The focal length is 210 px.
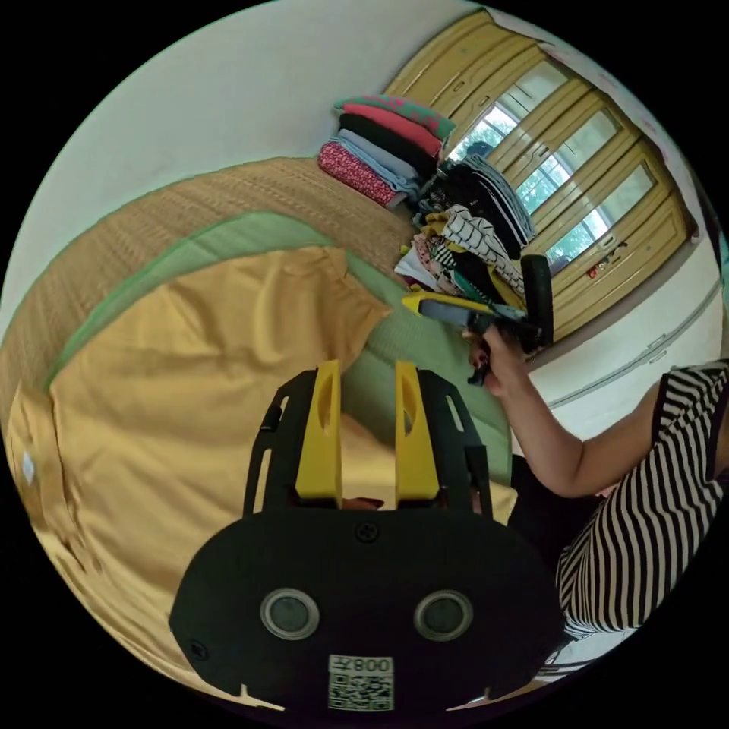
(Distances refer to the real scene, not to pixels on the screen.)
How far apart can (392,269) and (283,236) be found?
0.22 metres

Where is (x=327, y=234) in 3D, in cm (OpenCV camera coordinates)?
(-7.6, -26.4, 35.7)

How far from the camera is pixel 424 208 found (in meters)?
0.55

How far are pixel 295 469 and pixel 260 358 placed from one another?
163 millimetres

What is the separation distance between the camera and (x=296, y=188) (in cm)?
38.8

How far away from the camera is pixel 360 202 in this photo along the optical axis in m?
0.49

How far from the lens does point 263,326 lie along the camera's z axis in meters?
0.21

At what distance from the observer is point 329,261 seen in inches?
11.92

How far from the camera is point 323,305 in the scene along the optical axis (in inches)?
10.17

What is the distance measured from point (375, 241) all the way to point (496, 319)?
0.34 m

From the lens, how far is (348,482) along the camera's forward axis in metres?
0.19

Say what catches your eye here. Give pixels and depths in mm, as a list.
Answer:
- green mat [410,342]: 326 mm
- yellow long sleeve shirt [190,364]: 162 mm

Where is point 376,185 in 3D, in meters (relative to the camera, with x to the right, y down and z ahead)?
(0.027, -0.561, 0.497)

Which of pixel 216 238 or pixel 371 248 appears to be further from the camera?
pixel 371 248

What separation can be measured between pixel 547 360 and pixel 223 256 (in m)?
1.62

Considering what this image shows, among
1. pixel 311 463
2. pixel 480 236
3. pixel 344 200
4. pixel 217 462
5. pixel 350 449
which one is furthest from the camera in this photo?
pixel 344 200

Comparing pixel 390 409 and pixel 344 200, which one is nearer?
pixel 390 409

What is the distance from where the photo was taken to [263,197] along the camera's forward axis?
1.056ft
